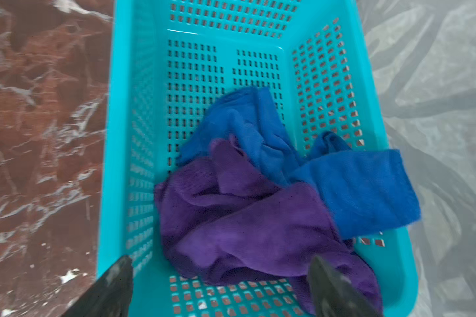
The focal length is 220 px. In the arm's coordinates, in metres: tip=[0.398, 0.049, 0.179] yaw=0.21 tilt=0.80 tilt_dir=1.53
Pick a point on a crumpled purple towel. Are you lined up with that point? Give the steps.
Crumpled purple towel: pixel (245, 224)
Spot straight below the gripper: (183, 236)
Gap right in the image ≈ 0.048 m
Gap up in the image ≈ 0.011 m
Image right, in the arm's axes = (cos(yaw), sin(yaw)) = (cos(0.21), sin(0.21)) = (0.978, 0.208)
Image up, in the arm's axes = (-sin(yaw), cos(yaw)) = (-0.208, 0.978)
Move = gap right · image right + gap up · image up = 0.048 · (0.978, 0.208) + 0.011 · (-0.208, 0.978) = (0.045, 0.021) m
Goal = tip + move = (0.398, 0.049) + (0.045, 0.021) = (0.443, 0.070) m
Length of the move = √(0.045² + 0.021²) = 0.050 m
Lined up (within 0.02 m)? 0.050 ≥ 0.02, so no
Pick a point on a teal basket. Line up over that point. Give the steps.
Teal basket: pixel (129, 112)
Spot straight below the gripper: (183, 236)
Gap right in the image ≈ -0.050 m
Gap up in the image ≈ 0.088 m
Image right, in the arm's axes = (cos(yaw), sin(yaw)) = (cos(0.21), sin(0.21)) = (0.978, 0.208)
Image up, in the arm's axes = (-sin(yaw), cos(yaw)) = (-0.208, 0.978)
Move = gap right · image right + gap up · image up = -0.050 · (0.978, 0.208) + 0.088 · (-0.208, 0.978) = (-0.067, 0.076) m
Goal = tip + move = (0.398, 0.049) + (-0.067, 0.076) = (0.331, 0.125) m
Length of the move = √((-0.067)² + 0.076²) = 0.101 m
Lined up already (within 0.02 m)? 0.101 ≥ 0.02, so no
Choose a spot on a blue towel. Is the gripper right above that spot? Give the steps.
Blue towel: pixel (354, 193)
Spot straight below the gripper: (183, 236)
Gap right in the image ≈ 0.155 m
Gap up in the image ≈ 0.036 m
Image right, in the arm's axes = (cos(yaw), sin(yaw)) = (cos(0.21), sin(0.21)) = (0.978, 0.208)
Image up, in the arm's axes = (-sin(yaw), cos(yaw)) = (-0.208, 0.978)
Move = gap right · image right + gap up · image up = 0.155 · (0.978, 0.208) + 0.036 · (-0.208, 0.978) = (0.144, 0.067) m
Goal = tip + move = (0.398, 0.049) + (0.144, 0.067) = (0.542, 0.116) m
Length of the move = √(0.144² + 0.067²) = 0.159 m
Lined up (within 0.02 m)? 0.159 ≥ 0.02, so no
